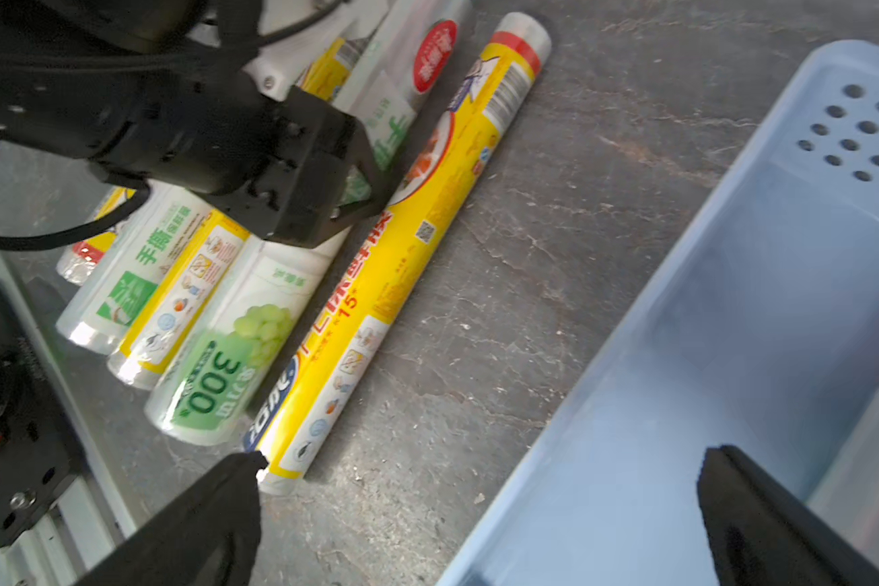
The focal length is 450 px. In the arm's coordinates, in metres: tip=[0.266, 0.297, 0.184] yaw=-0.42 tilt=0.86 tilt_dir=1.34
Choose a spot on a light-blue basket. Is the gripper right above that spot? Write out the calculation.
Light-blue basket: at (762, 335)
Where the gripper would land: (527, 457)
Offset right in the image ≈ 0.121 m
Offset up in the image ≈ 0.054 m
Image right, in the arm's axes = (cos(yaw), sin(yaw)) = (cos(-0.42), sin(-0.42)) = (0.913, -0.408)
Image up, in the arm's axes = (-sin(yaw), cos(yaw)) = (0.408, 0.913)
Move = offset right * image right + offset up * image up = 0.121 * (0.913, -0.408) + 0.054 * (0.408, 0.913) = (0.133, 0.000) m
Target = tip + move = (0.266, 0.297) + (0.133, 0.000) = (0.399, 0.297) m
Length of the move = sqrt(0.133^2 + 0.000^2) = 0.133 m
Lined up (within 0.02 m)? 0.133 >= 0.02, so no
